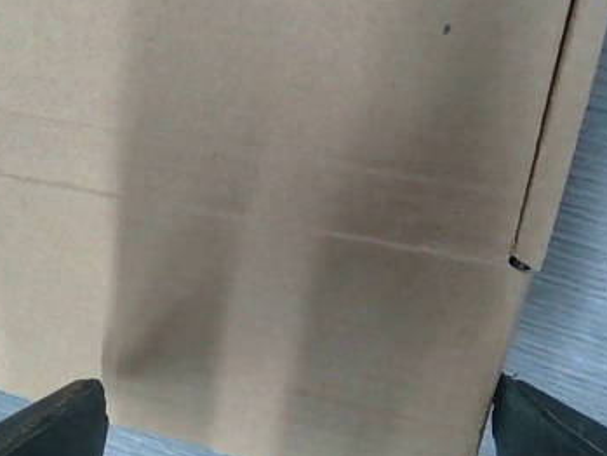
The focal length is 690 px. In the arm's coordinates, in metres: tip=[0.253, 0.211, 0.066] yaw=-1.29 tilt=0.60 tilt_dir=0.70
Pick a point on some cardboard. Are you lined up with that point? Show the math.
Cardboard: pixel (220, 150)
Spot straight below the gripper: (291, 389)
Offset right in the picture ≈ -0.010 m
Offset up in the picture ≈ 0.052 m
Picture right, in the arm's axes = (cos(yaw), sin(yaw)) = (cos(-1.29), sin(-1.29)) = (0.277, -0.961)
Picture up, in the arm's axes = (-sin(yaw), cos(yaw)) = (0.961, 0.277)
Move = offset right × picture right + offset up × picture up = -0.010 × (0.277, -0.961) + 0.052 × (0.961, 0.277) = (0.047, 0.024) m
New position = tip + move = (0.253, 0.211) + (0.047, 0.024) = (0.300, 0.235) m
Distance to move = √(0.047² + 0.024²) = 0.053 m
Lined up (within 0.02 m)? 0.053 ≥ 0.02, so no
